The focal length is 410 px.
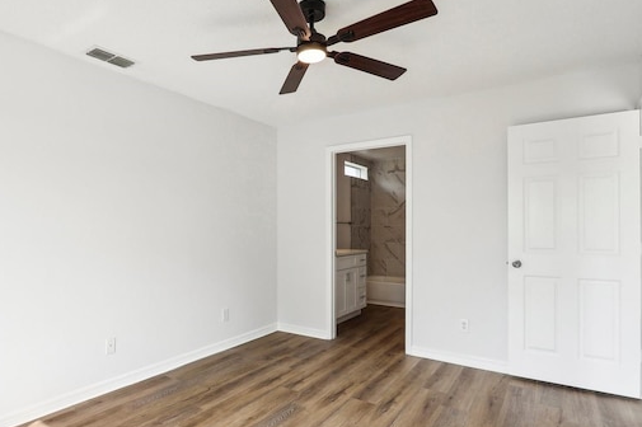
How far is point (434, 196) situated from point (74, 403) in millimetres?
3433

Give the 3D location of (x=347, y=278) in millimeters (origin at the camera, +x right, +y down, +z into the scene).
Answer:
(330, 849, 5251)

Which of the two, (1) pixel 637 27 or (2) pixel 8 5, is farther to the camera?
(1) pixel 637 27

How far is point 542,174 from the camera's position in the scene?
3.40m

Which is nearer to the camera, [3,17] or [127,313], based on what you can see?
[3,17]

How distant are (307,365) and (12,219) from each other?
2.58m

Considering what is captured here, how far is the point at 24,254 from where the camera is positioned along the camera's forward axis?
249cm

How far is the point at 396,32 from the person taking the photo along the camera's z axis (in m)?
2.64

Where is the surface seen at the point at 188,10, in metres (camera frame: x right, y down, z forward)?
(-0.76, -1.16, 2.30)

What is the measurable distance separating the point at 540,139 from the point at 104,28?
3.28m

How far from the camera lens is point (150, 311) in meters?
3.32

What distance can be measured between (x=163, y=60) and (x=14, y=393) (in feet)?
8.10

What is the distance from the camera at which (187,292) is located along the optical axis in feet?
12.1

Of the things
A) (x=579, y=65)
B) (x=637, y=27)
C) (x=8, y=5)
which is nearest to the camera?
(x=8, y=5)

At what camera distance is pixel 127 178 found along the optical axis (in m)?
3.16

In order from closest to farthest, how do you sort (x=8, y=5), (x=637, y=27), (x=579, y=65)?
(x=8, y=5), (x=637, y=27), (x=579, y=65)

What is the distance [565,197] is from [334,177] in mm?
2192

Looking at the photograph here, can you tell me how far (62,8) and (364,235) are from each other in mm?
5724

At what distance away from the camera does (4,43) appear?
2.44 metres

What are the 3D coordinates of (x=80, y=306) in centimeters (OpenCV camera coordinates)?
(-176, 68, 281)

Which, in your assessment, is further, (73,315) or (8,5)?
(73,315)

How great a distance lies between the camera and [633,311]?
3095mm

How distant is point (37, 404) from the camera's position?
8.24 feet
